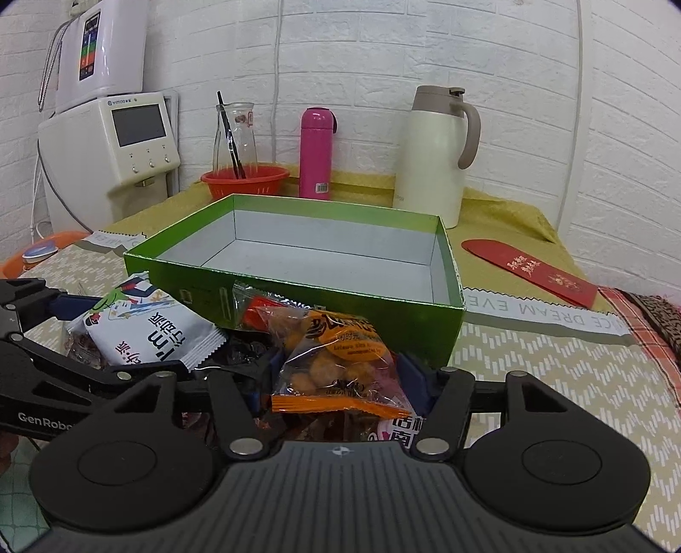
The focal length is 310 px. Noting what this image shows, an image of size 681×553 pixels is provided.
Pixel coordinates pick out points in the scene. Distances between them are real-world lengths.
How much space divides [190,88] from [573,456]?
2.977ft

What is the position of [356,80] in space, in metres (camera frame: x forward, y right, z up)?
(0.570, 0.030, 0.408)

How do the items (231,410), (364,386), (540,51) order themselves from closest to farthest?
(231,410) < (364,386) < (540,51)

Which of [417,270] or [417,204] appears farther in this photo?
[417,204]

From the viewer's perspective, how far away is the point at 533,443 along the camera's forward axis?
0.050 m

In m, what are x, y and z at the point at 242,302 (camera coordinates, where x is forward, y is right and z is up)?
(0.204, -0.066, -0.017)

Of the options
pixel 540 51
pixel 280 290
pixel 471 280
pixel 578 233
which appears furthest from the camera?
pixel 578 233

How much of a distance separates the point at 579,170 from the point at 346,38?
0.570m

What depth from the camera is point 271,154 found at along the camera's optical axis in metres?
0.686

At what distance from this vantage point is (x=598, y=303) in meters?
0.332

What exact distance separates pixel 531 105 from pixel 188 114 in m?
0.812

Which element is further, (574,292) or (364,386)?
(574,292)

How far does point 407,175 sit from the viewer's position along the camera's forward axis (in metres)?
0.543

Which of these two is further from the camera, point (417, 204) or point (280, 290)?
point (417, 204)

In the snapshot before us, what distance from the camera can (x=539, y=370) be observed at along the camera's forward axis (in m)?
0.231

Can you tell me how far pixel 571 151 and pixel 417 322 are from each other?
2.032ft

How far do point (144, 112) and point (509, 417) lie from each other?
0.856 meters

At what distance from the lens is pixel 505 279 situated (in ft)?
1.256

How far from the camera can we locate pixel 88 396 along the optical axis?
0.278 feet

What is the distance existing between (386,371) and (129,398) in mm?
97

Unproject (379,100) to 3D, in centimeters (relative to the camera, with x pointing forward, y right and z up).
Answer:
(58.0, 7.6, 36.3)

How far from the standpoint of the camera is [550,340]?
267 mm

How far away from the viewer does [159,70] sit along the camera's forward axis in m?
0.631
